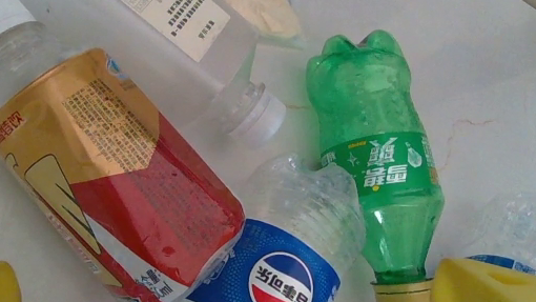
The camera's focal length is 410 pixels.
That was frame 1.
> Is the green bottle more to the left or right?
Right.
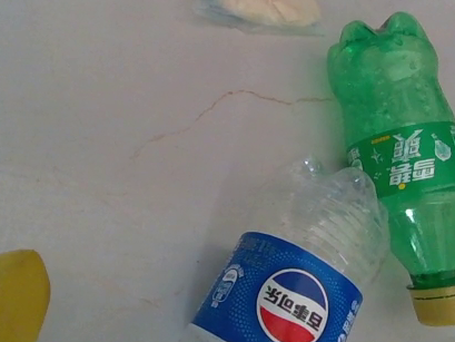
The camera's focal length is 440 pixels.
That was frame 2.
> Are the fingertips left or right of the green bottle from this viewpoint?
Left.
